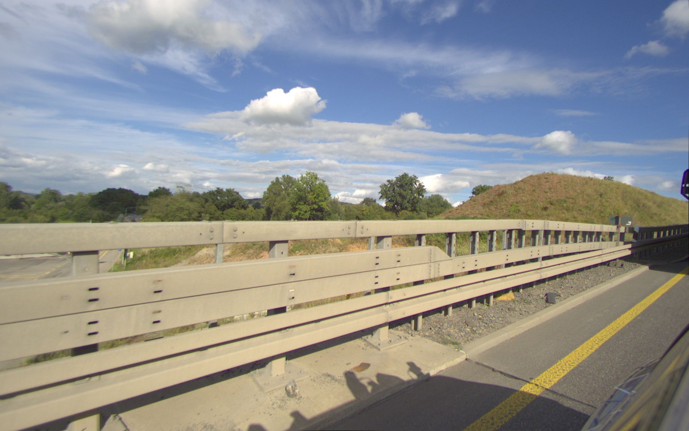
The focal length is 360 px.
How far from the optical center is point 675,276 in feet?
29.0

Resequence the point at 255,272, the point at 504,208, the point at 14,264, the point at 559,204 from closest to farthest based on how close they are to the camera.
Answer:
1. the point at 255,272
2. the point at 14,264
3. the point at 559,204
4. the point at 504,208

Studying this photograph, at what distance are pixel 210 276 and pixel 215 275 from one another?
2.38ft

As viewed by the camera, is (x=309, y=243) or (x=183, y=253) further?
(x=183, y=253)

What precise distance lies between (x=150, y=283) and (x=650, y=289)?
45.5 m

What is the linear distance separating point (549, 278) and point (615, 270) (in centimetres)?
320

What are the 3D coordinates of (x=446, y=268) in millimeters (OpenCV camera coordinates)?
(7076, 3632, 23651)

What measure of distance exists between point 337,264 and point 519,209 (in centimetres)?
4488

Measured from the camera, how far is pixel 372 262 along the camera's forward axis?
140ft

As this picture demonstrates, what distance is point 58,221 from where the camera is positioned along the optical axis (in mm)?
2021

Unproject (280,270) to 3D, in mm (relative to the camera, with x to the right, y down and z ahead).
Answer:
(-7429, 7196, 44840)

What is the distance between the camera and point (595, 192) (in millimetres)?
72604

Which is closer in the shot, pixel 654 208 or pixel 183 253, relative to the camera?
pixel 183 253

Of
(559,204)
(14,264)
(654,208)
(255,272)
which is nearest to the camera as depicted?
(255,272)

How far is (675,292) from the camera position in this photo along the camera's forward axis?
7047mm

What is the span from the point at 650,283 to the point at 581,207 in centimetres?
6962

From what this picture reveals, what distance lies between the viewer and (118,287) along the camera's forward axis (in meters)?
40.2

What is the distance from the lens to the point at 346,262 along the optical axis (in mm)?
43632

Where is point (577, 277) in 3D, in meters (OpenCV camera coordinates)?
(5.30, 1.43, 7.95)

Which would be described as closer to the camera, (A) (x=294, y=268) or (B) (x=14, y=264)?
(A) (x=294, y=268)

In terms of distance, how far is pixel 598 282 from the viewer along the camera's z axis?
24.6 feet

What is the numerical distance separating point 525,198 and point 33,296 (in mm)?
78952

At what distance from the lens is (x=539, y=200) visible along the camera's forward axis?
7061 cm
